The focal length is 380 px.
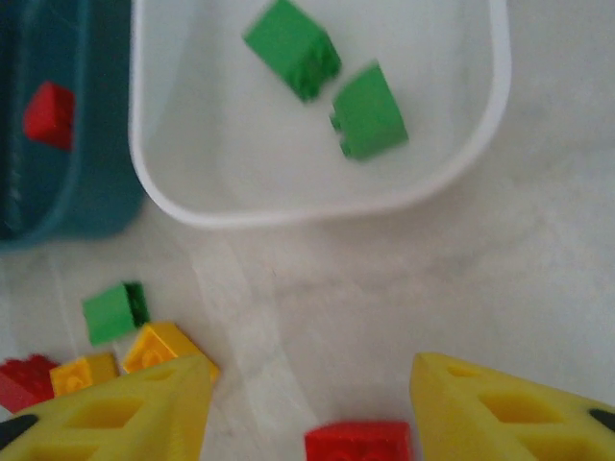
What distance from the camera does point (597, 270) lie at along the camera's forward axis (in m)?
0.164

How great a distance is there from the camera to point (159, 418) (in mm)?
62

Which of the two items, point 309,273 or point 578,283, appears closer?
point 578,283

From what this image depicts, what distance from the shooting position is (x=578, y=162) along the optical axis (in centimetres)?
17.1

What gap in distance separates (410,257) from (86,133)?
0.594 feet

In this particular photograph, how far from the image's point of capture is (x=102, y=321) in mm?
241

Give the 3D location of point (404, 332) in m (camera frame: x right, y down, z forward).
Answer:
(0.051, 0.051, 0.190)

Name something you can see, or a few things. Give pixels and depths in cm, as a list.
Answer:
- red brick [360, 442]: 17.0 cm

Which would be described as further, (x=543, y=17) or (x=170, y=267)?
(x=170, y=267)

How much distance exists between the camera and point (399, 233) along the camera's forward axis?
196 mm

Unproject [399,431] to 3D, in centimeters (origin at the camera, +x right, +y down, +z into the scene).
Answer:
(4.4, 9.1, 17.0)

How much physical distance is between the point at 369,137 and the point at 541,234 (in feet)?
0.300

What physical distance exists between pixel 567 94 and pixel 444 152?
0.197 ft

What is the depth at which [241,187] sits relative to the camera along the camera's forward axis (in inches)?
9.05

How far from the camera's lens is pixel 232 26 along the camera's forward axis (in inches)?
9.56

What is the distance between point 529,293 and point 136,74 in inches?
8.42

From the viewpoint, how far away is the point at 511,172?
0.592ft

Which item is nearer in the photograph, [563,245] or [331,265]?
[563,245]
